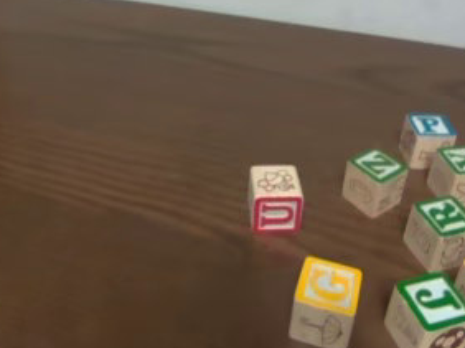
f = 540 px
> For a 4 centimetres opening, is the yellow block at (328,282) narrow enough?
yes
